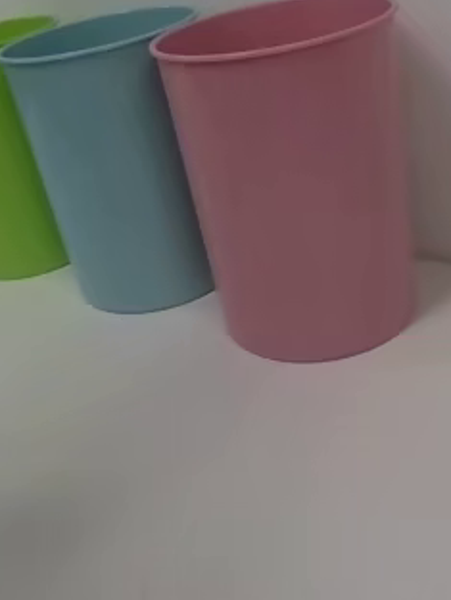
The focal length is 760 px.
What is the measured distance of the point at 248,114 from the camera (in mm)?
439

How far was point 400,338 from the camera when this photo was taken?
53.6 cm

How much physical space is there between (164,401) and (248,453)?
8.5cm

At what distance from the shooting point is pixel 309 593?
1.234 feet

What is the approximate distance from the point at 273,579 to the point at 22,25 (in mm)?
598

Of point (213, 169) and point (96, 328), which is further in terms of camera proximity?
point (96, 328)

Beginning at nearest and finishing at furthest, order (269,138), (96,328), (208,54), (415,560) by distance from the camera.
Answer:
(415,560) < (269,138) < (208,54) < (96,328)

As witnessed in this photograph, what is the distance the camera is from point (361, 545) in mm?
394

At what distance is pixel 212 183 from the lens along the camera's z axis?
48.9 cm

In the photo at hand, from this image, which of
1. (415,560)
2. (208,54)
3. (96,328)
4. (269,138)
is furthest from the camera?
(96,328)

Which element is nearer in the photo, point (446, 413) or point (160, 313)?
point (446, 413)

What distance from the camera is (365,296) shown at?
1.671ft

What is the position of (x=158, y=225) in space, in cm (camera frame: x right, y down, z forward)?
(-5.3, -6.0, 59.4)

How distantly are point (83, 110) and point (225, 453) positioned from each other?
0.861ft

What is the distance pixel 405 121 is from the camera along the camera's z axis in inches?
22.30

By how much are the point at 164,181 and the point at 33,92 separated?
4.61 inches

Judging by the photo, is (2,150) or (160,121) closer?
(160,121)

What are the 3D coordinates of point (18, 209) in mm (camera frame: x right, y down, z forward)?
(-193, -85, 703)

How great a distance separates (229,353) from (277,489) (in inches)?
5.63

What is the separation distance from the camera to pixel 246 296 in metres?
0.527

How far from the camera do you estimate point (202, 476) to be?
458 millimetres

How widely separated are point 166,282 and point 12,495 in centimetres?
21.3

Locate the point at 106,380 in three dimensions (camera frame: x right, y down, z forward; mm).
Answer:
(-87, 57, 562)
